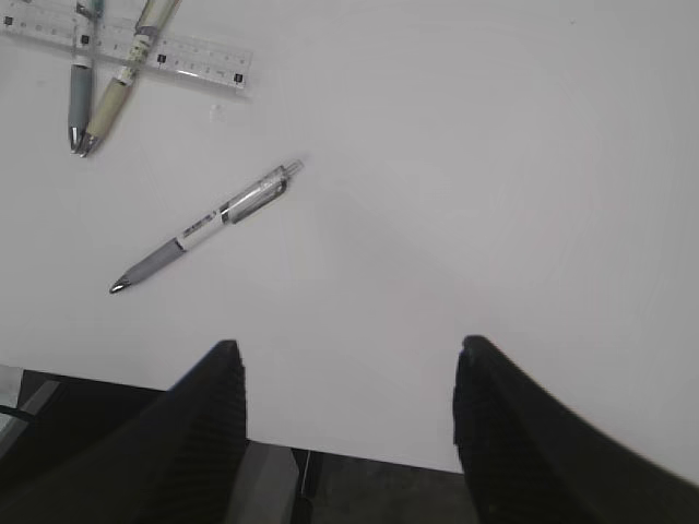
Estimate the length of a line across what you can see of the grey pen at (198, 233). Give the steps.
Real span: about 15.0 cm
Edges: (109, 292), (302, 166)
Apparent span = sqrt((302 - 109)^2 + (292 - 166)^2) = 230 px
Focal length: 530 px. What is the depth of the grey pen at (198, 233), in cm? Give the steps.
Distance from the camera = focal length * real span / apparent span = 530 * 15.0 / 230 = 34.6 cm
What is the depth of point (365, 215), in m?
0.356
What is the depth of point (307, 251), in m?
0.357
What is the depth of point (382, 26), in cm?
35.4
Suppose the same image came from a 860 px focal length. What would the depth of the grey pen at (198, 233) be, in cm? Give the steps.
Distance from the camera = focal length * real span / apparent span = 860 * 15.0 / 230 = 56.1 cm
